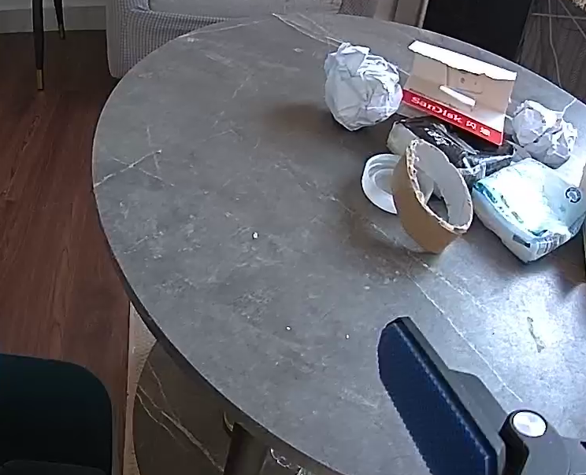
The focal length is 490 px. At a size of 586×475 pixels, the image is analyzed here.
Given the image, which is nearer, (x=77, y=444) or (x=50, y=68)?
(x=77, y=444)

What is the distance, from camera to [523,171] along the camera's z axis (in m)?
0.279

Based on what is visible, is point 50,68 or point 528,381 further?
point 50,68

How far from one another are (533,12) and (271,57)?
65.88 inches

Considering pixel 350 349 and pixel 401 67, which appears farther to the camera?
pixel 401 67

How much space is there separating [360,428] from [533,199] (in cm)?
17.8

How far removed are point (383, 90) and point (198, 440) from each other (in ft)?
1.426

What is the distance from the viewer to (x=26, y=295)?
75.0 cm

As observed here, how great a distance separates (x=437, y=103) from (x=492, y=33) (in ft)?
5.161

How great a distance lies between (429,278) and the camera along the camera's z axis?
22.7 cm

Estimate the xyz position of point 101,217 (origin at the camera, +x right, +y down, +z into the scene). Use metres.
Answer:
(-0.089, -0.009, 0.215)

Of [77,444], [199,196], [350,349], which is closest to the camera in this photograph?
[350,349]

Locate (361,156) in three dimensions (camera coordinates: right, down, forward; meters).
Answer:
(0.042, -0.048, 0.291)

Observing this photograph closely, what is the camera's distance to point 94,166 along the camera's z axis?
0.240 m

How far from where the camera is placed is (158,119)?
28.1 cm

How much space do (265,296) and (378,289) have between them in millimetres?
52

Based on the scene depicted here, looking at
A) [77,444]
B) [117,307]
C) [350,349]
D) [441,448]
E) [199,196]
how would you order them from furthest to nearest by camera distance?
[117,307], [77,444], [199,196], [350,349], [441,448]

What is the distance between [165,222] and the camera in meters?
0.221

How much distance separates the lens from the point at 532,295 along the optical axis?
0.231 metres

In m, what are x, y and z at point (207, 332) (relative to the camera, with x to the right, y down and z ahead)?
(-0.032, 0.037, 0.184)

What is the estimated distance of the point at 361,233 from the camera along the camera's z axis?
0.242 m

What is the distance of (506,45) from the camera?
162.1 centimetres

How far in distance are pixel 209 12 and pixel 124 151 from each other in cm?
91.1
